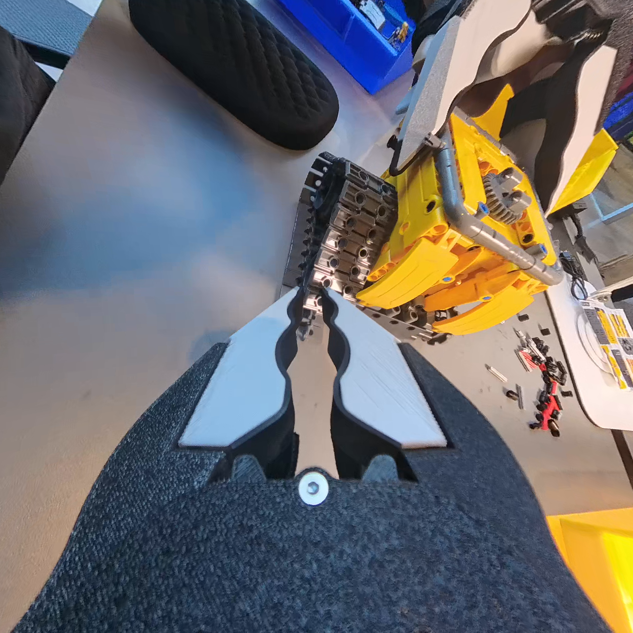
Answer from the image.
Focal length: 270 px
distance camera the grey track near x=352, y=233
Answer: 14.8 centimetres.
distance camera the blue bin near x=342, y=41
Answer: 31.0 centimetres.
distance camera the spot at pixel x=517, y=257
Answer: 12.5 centimetres.
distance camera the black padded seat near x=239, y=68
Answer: 22.6 centimetres.
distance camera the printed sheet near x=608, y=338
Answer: 37.5 centimetres.
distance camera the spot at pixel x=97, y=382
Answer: 13.3 centimetres.
